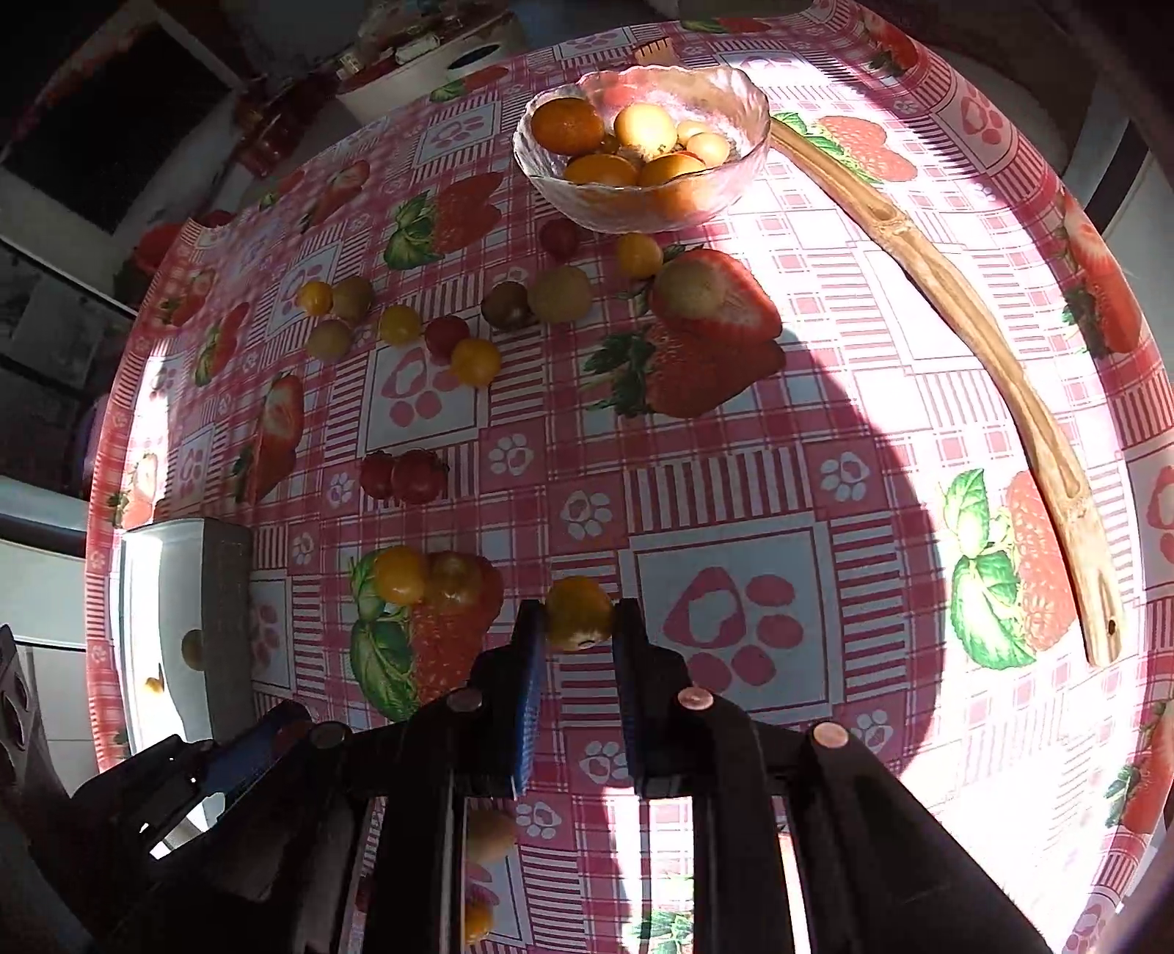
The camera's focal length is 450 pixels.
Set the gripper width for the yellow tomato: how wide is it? 0.7 inches.
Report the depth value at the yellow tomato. 4.7 inches.
